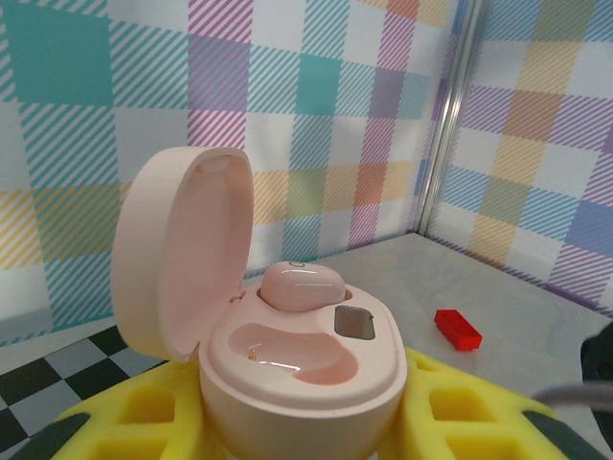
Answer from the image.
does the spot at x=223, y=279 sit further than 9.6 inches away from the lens No.
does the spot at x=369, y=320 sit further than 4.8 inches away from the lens No.
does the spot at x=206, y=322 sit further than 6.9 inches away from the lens No.
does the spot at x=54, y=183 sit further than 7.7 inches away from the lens Yes.
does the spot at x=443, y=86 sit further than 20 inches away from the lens Yes.
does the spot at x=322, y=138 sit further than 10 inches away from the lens Yes.
